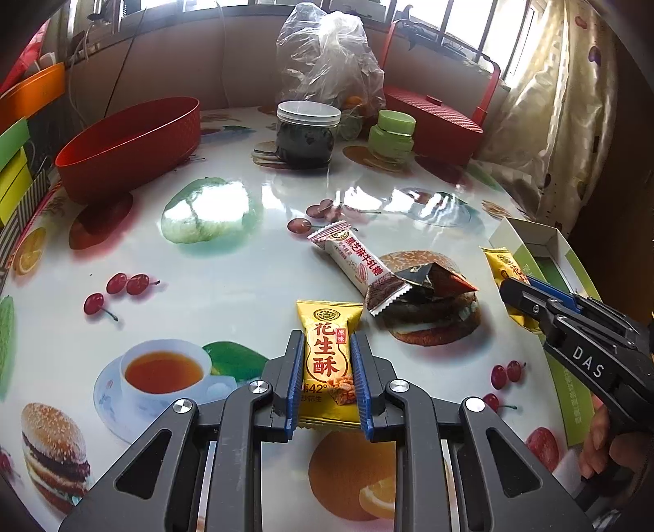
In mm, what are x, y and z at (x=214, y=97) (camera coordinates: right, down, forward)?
(-213, -342, 360)

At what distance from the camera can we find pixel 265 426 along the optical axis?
6.4 centimetres

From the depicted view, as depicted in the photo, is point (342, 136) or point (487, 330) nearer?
point (487, 330)

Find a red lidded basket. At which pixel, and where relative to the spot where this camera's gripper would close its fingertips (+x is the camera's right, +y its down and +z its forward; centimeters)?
[429,119], offset (15.9, -27.0, 17.3)

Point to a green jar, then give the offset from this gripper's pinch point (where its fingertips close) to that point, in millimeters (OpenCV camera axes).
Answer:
(390, 135), offset (82, -210, 145)

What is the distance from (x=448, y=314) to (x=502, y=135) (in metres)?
0.697

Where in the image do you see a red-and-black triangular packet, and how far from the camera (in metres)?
(433,278), 0.160 metres

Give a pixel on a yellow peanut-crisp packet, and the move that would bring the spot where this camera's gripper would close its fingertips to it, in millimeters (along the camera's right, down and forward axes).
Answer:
[329, 368], offset (2, 4, -31)

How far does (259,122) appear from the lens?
332mm

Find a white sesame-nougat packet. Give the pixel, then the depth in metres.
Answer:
(351, 255), 0.163 metres

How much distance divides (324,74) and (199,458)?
381 mm

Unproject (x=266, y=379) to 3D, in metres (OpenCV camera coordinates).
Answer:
(-0.021, 0.037, 0.082)

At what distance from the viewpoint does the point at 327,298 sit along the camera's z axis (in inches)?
6.36

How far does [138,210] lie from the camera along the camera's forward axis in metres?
0.182

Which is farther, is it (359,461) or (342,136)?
(342,136)

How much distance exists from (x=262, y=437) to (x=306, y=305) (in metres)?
0.078

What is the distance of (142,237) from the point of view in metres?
0.165

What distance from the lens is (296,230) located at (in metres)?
0.193

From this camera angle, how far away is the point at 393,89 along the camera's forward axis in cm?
36.0

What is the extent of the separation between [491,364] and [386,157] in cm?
26.7

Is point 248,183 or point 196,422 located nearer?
point 196,422

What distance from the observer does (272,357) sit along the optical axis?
0.132 metres

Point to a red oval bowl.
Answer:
(126,143)
